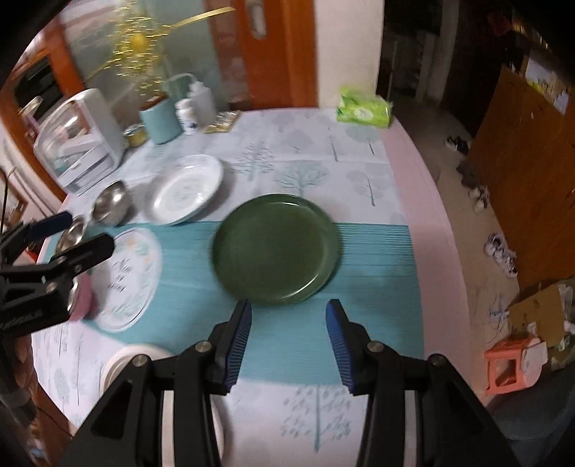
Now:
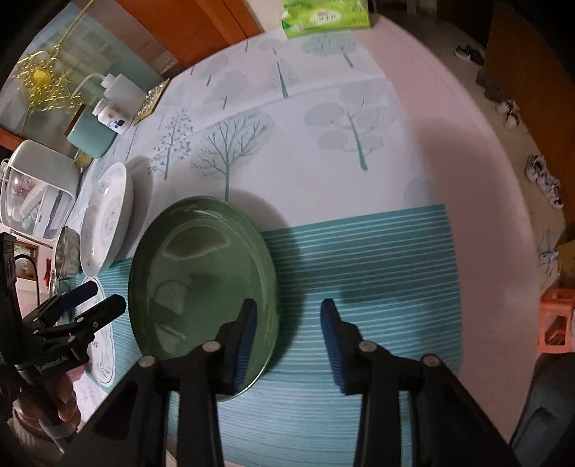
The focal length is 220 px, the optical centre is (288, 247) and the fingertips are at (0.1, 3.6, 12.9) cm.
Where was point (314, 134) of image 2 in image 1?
[350, 184]
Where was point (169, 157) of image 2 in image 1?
[253, 168]
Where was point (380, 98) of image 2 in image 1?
[384, 174]
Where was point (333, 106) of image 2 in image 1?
[361, 173]
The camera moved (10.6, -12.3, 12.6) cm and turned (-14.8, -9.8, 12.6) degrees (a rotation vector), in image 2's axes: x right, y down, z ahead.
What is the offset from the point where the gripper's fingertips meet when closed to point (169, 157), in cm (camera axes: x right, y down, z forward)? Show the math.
In image 1: (253, 168)
Lens distortion: too large to triangulate
Depth by eye ≈ 23.4 cm
Right of the camera ≈ -15.2 cm
Down from the camera ≈ -11.5 cm
Offset = (right, down, depth) − fingertips = (-15.2, -11.5, 23.4) − (0.1, 3.6, 12.9) = (-15.3, -15.1, 10.5) cm
Between the fingers? no
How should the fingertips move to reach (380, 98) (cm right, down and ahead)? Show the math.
In image 1: (384, 174)
Lens distortion: large, but it has little effect on this depth
Without the rotation = (384, 174) rotated by (14.8, 9.8, -12.6) degrees = (422, 61)
Parallax in x = 422 − 380 = 42 px
Pixels from centre = 422 − 288 = 134 px
Depth = (focal length × move right − pixels from centre × move ahead) ÷ parallax = (220 × 10.6 − 134 × 12.6) ÷ 42 = (2332 − 1688.4) ÷ 42 = 643.6 ÷ 42 = 15.3 cm
Right of the camera ≈ 8.3 cm
Down from the camera ≈ -13.5 cm
Offset = (right, down, depth) − fingertips = (8.3, -13.5, 15.3) − (0.1, 3.6, 12.9) = (8.2, -17.1, 2.4) cm
Between the fingers? no
